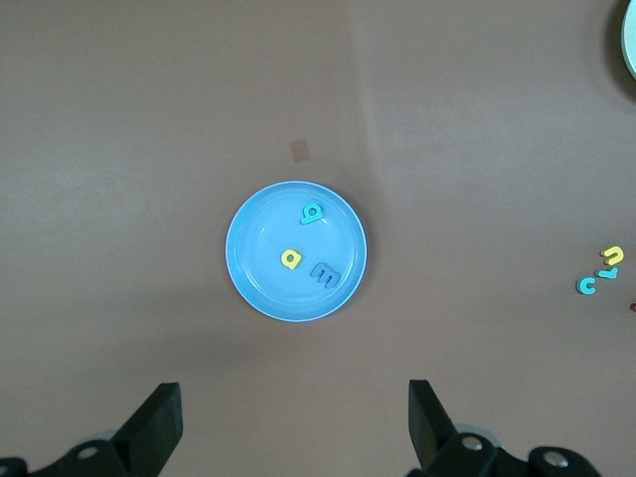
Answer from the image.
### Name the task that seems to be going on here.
Sorting letters onto a plate

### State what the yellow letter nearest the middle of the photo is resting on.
A blue plate

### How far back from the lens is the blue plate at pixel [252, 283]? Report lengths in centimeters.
55.7

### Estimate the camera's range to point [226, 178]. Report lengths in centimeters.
55.4

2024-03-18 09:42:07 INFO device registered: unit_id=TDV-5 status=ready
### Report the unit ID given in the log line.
The unit ID in the log line is TDV-5.

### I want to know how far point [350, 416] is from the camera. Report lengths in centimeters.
58.2

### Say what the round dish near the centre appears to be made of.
Plastic, by the look of it

